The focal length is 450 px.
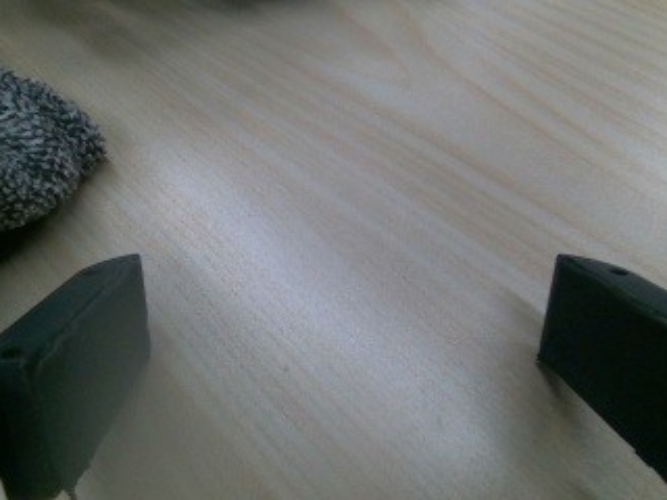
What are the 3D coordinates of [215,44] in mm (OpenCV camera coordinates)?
(-39, -67, 145)

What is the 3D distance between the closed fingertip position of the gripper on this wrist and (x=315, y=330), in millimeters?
17

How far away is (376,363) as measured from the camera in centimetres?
9.9

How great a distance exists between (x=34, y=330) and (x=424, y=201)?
92 millimetres

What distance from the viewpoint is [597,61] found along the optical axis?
0.484ft

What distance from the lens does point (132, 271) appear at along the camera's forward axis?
7.7 cm

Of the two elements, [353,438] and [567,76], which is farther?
[567,76]

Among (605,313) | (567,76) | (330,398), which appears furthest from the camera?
(567,76)

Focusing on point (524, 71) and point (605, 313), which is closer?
point (605, 313)

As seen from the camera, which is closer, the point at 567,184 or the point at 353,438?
the point at 353,438

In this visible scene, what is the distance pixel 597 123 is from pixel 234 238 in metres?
0.11

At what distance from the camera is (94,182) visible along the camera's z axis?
118 millimetres

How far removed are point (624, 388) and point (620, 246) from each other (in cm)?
5.4

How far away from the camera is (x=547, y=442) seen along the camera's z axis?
94 millimetres

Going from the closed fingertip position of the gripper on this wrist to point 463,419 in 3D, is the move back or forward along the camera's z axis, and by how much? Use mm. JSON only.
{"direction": "back", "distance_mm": 18}

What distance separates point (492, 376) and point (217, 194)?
3.11 inches

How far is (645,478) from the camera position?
0.09m

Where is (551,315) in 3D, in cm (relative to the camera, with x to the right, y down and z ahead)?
(4.1, 1.2, 8.8)

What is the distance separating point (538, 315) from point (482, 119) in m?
0.06

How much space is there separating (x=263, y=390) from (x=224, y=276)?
0.03 m

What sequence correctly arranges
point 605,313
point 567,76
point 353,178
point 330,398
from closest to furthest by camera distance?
point 605,313, point 330,398, point 353,178, point 567,76

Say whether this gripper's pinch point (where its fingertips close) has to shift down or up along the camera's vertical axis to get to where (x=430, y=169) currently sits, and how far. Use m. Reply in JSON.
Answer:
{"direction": "up", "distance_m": 0.028}

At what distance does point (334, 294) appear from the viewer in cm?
10.6

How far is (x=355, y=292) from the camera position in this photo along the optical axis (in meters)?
0.11

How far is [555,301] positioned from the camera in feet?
0.28

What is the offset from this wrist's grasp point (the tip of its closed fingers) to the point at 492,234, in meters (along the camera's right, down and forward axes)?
(0.038, -0.010, 0.003)

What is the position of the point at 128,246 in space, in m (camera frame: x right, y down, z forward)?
(-0.051, -0.001, 0.109)
